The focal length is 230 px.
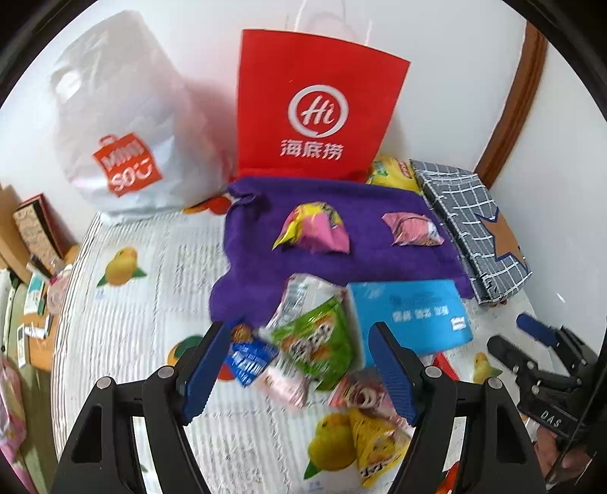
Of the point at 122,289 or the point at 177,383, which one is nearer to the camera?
the point at 177,383

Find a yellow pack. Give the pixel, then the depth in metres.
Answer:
(374, 445), 0.141 metres

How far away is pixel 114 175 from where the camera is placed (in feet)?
0.770

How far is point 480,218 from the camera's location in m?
0.433

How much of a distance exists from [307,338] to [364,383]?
0.245 ft

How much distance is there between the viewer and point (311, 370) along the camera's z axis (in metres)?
0.180

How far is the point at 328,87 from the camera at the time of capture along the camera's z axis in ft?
0.862

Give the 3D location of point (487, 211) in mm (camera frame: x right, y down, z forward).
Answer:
(450, -97, 439)

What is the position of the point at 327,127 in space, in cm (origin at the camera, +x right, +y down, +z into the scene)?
(3.6, -17.7, 31.4)

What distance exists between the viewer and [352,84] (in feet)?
0.855

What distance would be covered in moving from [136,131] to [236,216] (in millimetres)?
177

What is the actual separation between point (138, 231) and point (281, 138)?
26.1 centimetres

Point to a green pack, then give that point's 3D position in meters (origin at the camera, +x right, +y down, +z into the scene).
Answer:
[319, 342], at (0.014, 0.083, 0.191)

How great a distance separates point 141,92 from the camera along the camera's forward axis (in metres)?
0.166

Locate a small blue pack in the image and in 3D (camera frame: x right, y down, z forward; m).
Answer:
(248, 359), at (-0.053, 0.108, 0.203)

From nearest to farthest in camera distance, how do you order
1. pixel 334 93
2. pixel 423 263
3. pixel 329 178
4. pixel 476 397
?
pixel 476 397 → pixel 334 93 → pixel 423 263 → pixel 329 178

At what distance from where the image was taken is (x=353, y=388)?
0.189m

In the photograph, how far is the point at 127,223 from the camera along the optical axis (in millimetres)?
303

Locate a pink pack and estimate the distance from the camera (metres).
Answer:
(285, 384), 0.189 metres

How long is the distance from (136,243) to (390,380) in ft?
1.158

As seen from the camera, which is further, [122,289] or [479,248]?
[479,248]
